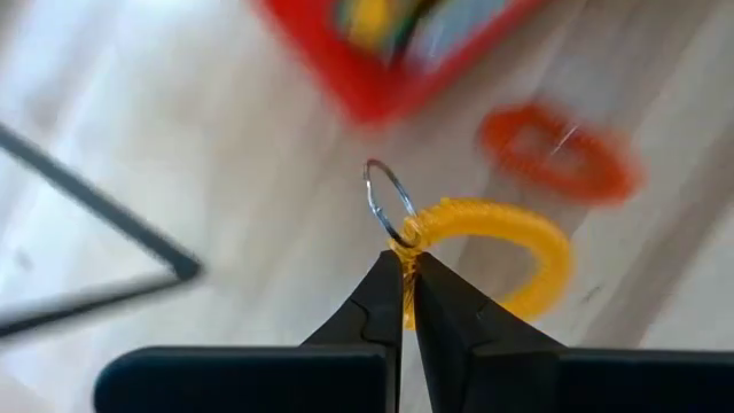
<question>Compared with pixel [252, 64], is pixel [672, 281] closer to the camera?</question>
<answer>yes</answer>
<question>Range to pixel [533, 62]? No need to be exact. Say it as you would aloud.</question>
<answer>six inches</answer>
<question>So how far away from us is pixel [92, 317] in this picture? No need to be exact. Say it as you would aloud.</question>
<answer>eight inches</answer>
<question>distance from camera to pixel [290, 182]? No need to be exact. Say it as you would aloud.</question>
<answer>seven inches</answer>
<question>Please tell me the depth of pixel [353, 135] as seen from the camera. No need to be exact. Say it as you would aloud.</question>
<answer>seven inches</answer>
